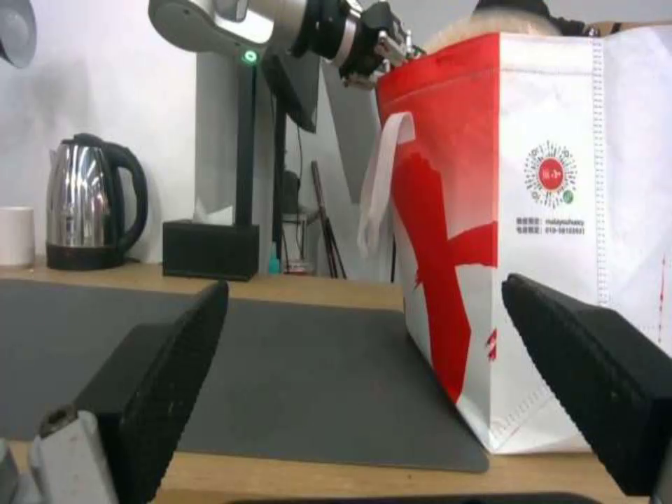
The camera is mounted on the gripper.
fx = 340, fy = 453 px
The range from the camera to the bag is two hundred ninety-eight millimetres.
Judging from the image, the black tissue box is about two hundred fourteen millimetres long.
